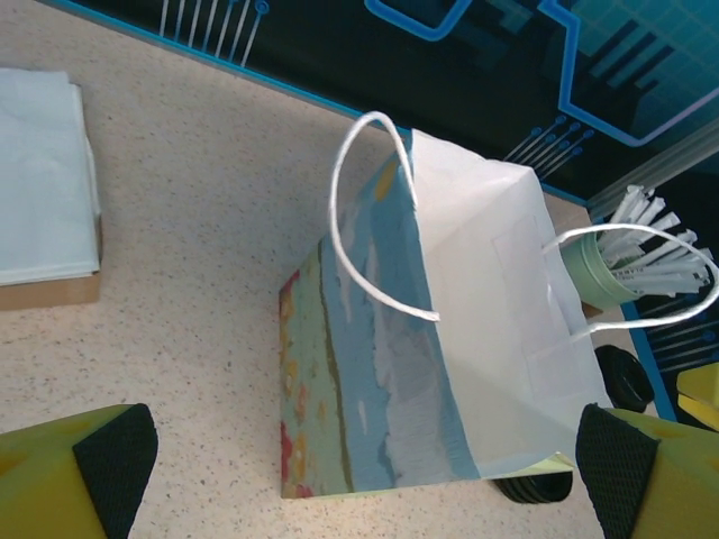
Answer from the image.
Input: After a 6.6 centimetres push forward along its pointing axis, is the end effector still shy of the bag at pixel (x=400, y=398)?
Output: yes
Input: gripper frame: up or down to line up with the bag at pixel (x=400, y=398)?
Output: To aim directly at the bag at pixel (x=400, y=398), the end effector must shift, in its own frame, down.
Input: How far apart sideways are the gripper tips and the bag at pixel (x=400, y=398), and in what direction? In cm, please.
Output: Roughly 1.9 centimetres to the right for the bag at pixel (x=400, y=398).
